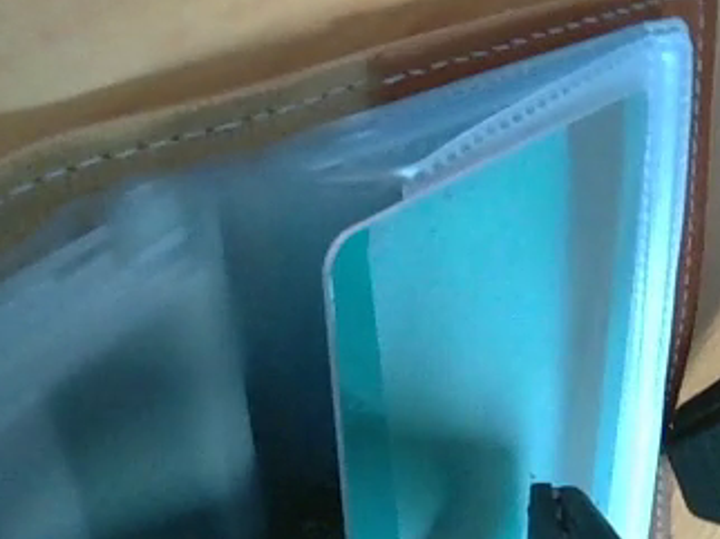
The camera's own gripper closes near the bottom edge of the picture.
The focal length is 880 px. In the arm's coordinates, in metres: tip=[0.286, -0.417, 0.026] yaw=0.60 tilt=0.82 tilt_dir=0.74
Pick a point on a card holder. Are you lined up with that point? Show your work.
Card holder: pixel (72, 388)
Going straight down, the gripper lands at: (413, 513)
Gap right in the picture ≈ -0.032 m
Gap up in the picture ≈ 0.027 m
Picture right, in the arm's axes = (cos(yaw), sin(yaw)) = (cos(0.60), sin(0.60)) = (0.825, 0.565)
Picture up, in the arm's axes = (-sin(yaw), cos(yaw)) = (-0.565, 0.825)
Move = gap right × picture right + gap up × picture up = -0.032 × (0.825, 0.565) + 0.027 × (-0.565, 0.825) = (-0.042, 0.004) m
Goal = tip + move = (0.286, -0.417) + (-0.042, 0.004) = (0.244, -0.413) m
Distance to move = √((-0.042)² + 0.004²) = 0.042 m
Lined up (within 0.02 m)? 0.042 ≥ 0.02, so no
